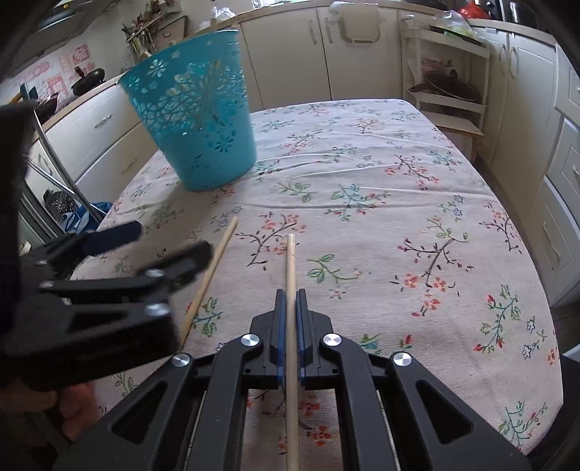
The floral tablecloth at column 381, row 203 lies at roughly 6.7 in from the camera.
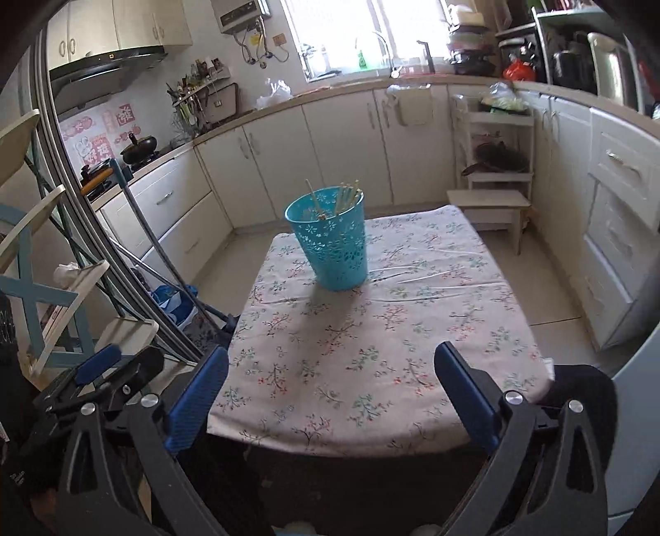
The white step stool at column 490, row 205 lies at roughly 34.5 in from the camera.
